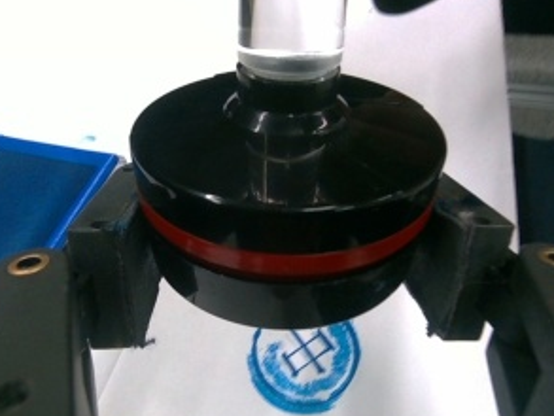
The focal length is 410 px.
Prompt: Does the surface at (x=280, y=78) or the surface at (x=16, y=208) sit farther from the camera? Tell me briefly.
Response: Looks like the surface at (x=16, y=208).

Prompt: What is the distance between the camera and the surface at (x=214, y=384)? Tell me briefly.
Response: Close to 0.151 m.

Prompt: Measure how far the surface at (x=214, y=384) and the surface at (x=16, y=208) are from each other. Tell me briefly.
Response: I'd say 0.128 m.

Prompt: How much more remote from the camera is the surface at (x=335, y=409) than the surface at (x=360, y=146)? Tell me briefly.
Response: I'd say 0.070 m.

